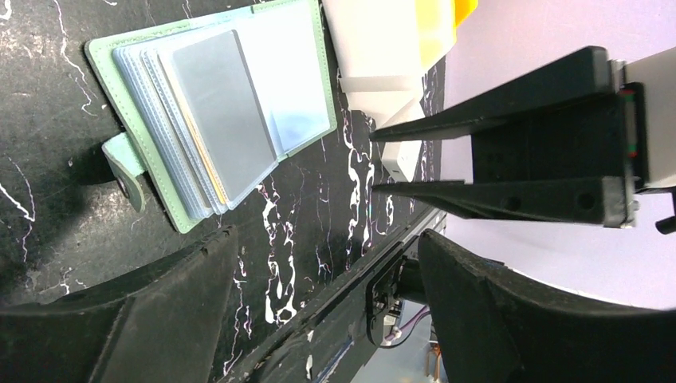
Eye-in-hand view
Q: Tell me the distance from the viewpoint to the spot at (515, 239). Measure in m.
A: around 0.699 m
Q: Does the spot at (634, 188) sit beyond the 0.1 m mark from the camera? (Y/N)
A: Y
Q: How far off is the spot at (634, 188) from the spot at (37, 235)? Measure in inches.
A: around 10.4 in
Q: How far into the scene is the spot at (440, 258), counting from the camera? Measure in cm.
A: around 11.9 cm
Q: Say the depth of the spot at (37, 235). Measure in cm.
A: around 14.0 cm
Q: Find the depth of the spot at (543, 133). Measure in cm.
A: around 17.9 cm
